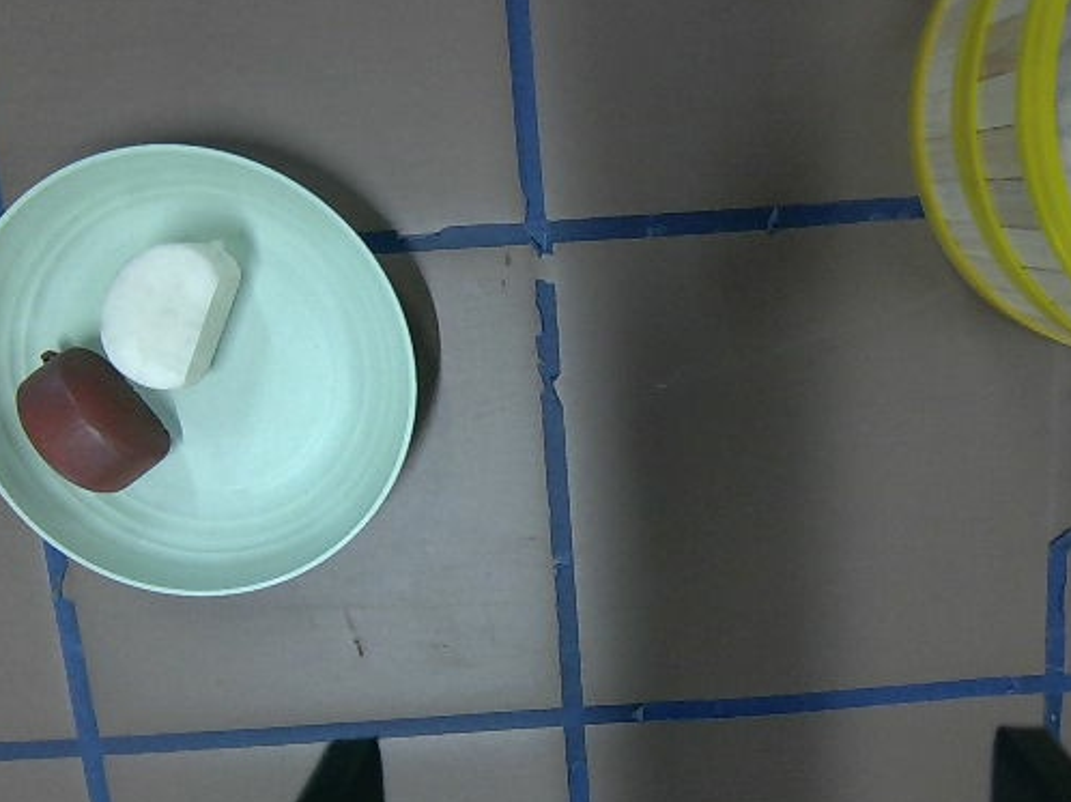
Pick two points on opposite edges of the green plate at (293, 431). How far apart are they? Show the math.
Actual size ≈ 19.8 cm
Edge pixels: (86, 565), (280, 176)
Size in the image = √((280 - 86)² + (565 - 176)²) = 435 px
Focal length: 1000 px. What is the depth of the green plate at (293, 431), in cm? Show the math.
Distance from the camera = focal length · actual size / size in the image = 1000 · 19.8 / 435 = 45.5 cm
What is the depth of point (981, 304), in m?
0.462
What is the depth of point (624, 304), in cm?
46.0
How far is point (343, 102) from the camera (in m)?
0.440
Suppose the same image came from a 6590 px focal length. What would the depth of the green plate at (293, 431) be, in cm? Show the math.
Distance from the camera = focal length · actual size / size in the image = 6590 · 19.8 / 435 = 300.0 cm
